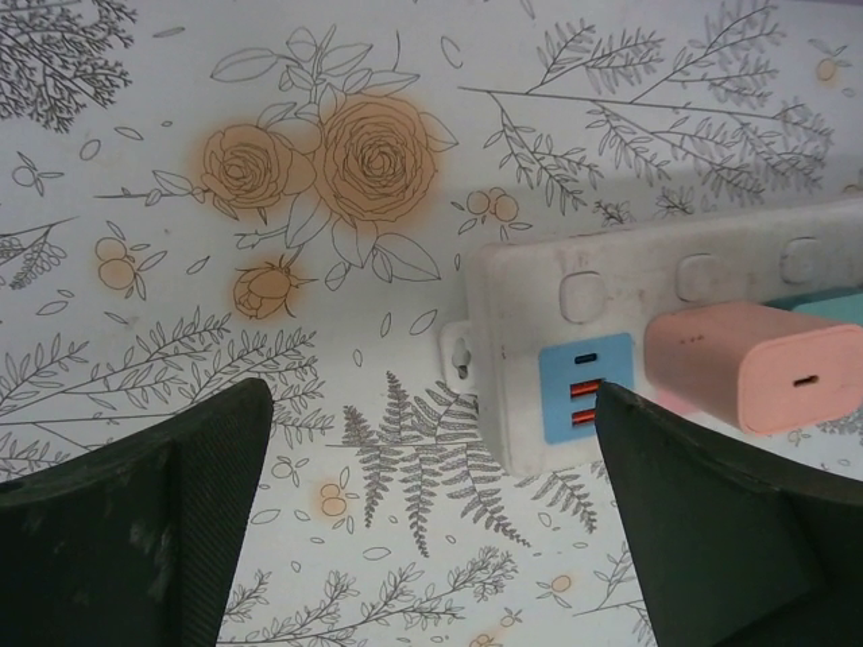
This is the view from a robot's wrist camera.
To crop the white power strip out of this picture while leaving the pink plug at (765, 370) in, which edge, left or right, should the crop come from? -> left
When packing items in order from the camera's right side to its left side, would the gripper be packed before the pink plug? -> no
